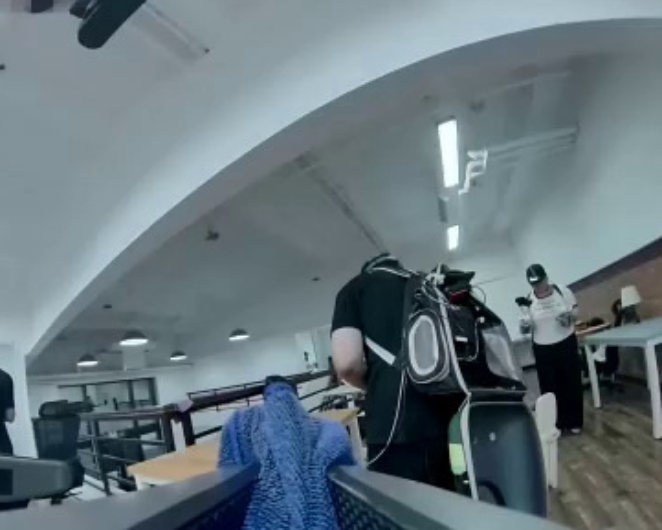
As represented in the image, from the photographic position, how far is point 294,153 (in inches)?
56.01

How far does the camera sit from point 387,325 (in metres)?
0.83

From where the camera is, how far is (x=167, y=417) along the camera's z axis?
1.31 m

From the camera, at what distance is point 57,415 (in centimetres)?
162.1

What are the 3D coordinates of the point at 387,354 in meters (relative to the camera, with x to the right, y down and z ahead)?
(0.175, 0.264, 0.798)

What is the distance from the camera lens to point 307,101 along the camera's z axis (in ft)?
4.08

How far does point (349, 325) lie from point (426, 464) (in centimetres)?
48.1

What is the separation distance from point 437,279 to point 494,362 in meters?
0.28

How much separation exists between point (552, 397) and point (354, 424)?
124.2 centimetres

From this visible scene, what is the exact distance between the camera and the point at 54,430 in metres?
1.52

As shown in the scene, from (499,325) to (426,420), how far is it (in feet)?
1.16

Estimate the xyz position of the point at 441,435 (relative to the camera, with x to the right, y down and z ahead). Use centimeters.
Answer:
(32.2, 45.6, 65.5)

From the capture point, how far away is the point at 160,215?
156.3cm

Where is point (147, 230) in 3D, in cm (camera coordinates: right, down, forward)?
(-117.9, -27.7, 162.1)

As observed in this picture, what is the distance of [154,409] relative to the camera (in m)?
1.31

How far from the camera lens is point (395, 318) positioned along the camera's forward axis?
83.4cm
